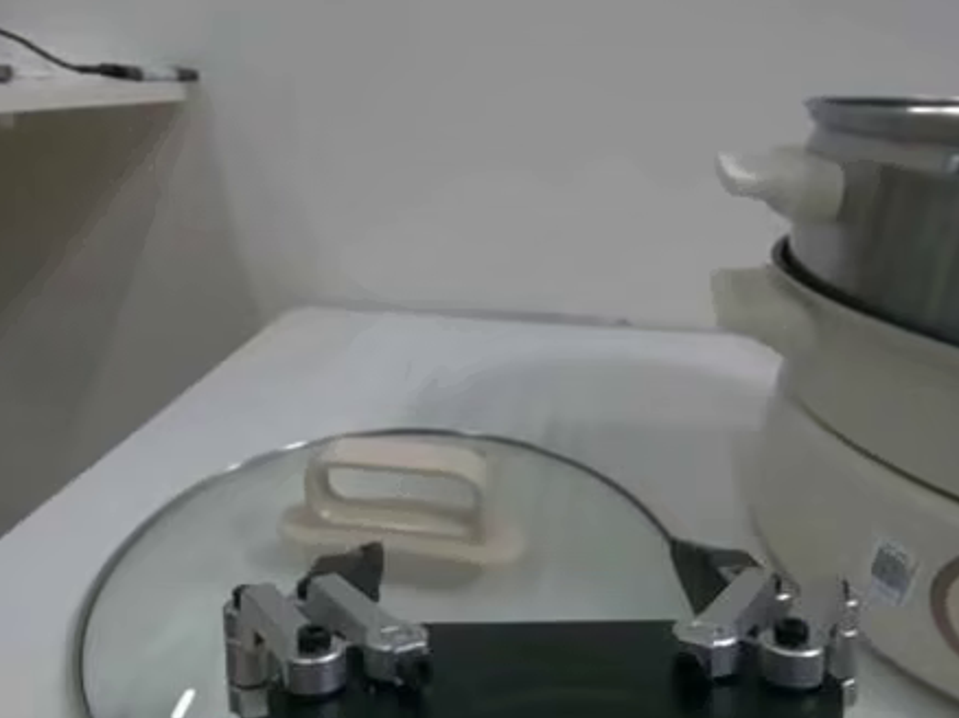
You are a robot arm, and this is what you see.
1. Tell me if the white handle at (780, 176) would slide into a 3 inches opening without touching the sides.
Yes.
